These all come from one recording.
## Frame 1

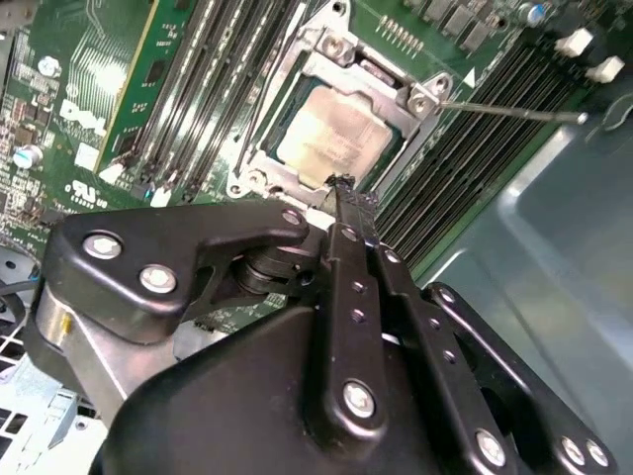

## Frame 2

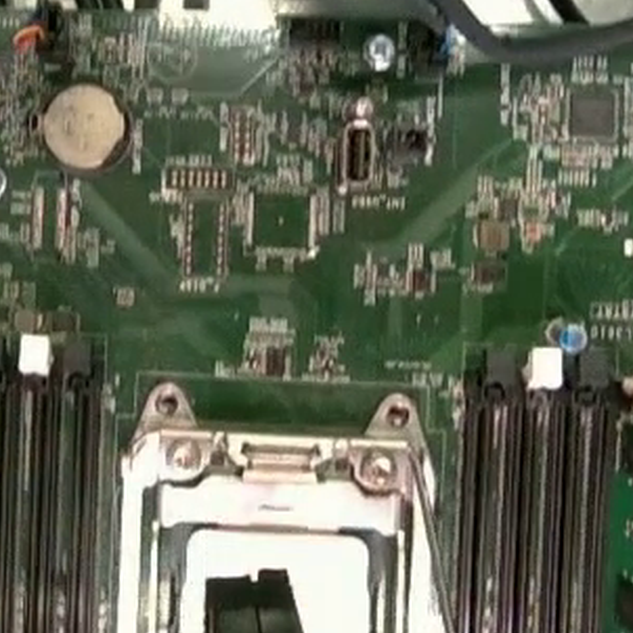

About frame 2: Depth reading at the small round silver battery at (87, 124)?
The depth is 20.0 cm.
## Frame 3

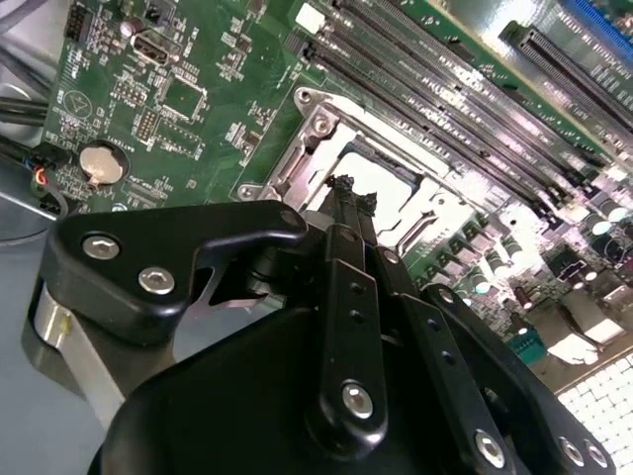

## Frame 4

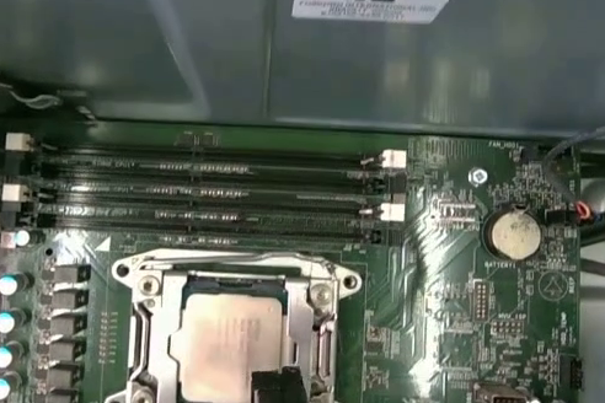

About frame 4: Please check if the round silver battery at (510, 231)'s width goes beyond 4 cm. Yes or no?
No
